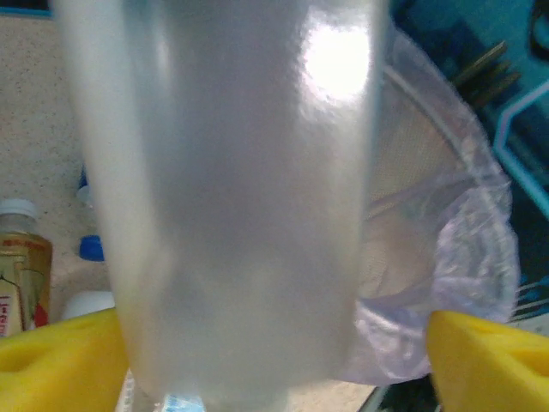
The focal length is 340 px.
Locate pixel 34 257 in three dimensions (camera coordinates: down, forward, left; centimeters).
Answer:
(4.5, 28.5, 20.7)

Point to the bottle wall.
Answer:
(240, 215)

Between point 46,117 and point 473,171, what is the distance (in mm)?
486

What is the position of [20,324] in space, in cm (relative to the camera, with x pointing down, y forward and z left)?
(9.2, 25.4, 19.5)

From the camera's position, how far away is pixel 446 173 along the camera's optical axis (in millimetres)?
310

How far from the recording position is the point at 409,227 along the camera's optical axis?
0.330 metres

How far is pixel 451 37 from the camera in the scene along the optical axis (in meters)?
0.624

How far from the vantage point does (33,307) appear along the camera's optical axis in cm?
26.7

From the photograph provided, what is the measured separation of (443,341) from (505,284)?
0.189 meters

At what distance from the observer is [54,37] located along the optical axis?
0.482 m

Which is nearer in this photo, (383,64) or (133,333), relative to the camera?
(133,333)

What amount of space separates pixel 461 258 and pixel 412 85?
160 mm

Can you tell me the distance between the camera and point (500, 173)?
0.938 feet

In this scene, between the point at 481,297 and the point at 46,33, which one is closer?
the point at 481,297

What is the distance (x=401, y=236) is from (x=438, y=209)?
1.85 inches

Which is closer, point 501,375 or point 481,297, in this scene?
point 501,375

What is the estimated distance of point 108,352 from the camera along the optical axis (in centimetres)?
8.1

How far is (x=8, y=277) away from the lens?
26.3cm
